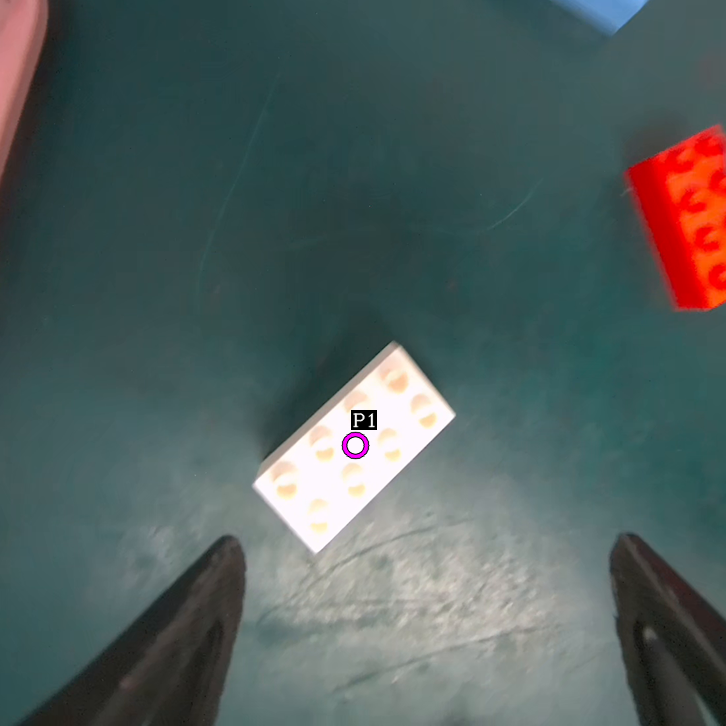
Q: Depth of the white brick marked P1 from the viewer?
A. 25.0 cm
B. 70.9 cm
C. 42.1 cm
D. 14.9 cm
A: D
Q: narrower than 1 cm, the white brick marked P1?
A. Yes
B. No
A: B
